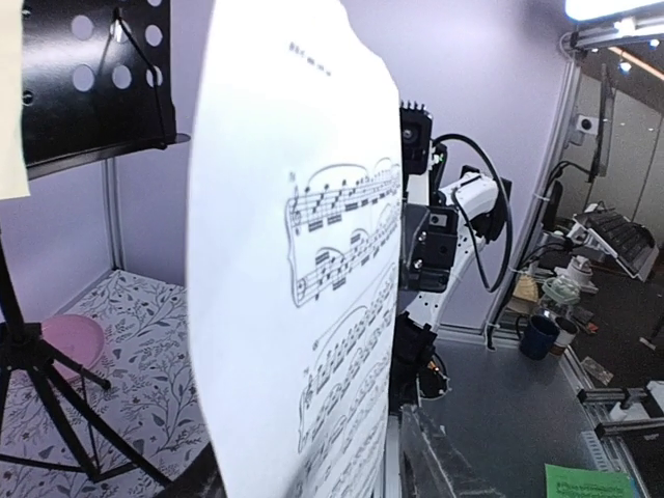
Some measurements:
the spot at pixel 107,241 minus the spot at pixel 83,161 depth ... 61.7 centimetres.
camera depth of the spot at pixel 421,331 ... 58.0 centimetres.
the pink round plate at 67,342 distance from viewpoint ... 56.5 centimetres.
more distant: the spot at pixel 90,336 or the spot at pixel 153,19 ... The spot at pixel 90,336.
the spot at pixel 551,134 camera distance ... 63.6 centimetres.
